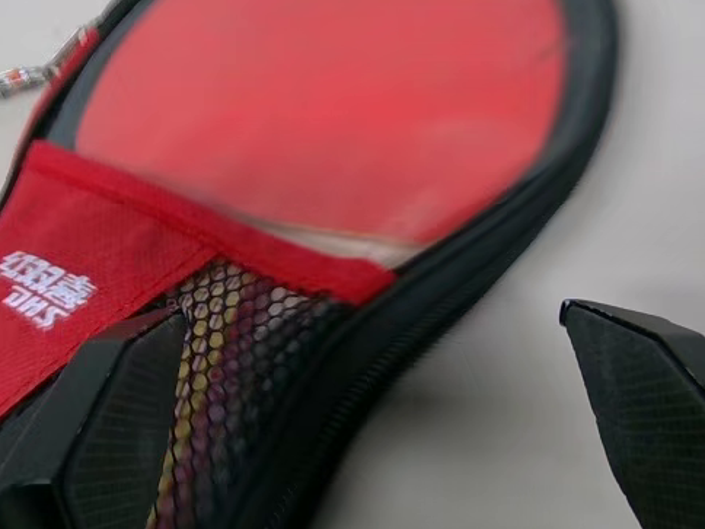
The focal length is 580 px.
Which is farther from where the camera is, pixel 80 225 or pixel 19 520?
pixel 80 225

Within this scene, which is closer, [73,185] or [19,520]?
[19,520]

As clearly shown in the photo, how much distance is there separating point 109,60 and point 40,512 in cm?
19.5

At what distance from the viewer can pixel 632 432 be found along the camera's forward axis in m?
0.085

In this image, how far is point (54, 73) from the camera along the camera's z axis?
0.714ft

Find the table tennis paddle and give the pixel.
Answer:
(335, 86)

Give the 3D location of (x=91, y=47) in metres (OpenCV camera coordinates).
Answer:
(-0.101, -0.084, 0.215)

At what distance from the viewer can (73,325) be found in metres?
0.149

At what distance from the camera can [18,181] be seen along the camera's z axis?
0.186 m

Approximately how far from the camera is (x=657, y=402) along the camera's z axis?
0.257ft

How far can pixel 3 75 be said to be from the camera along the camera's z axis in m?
0.226

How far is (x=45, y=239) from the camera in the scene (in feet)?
0.546

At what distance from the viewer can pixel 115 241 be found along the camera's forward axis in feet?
0.526

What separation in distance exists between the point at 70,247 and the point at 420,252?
10.1 centimetres

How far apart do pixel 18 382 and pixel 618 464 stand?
139mm

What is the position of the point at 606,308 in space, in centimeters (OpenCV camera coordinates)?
(4.3, 0.7, 10.0)

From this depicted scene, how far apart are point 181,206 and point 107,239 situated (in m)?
0.025
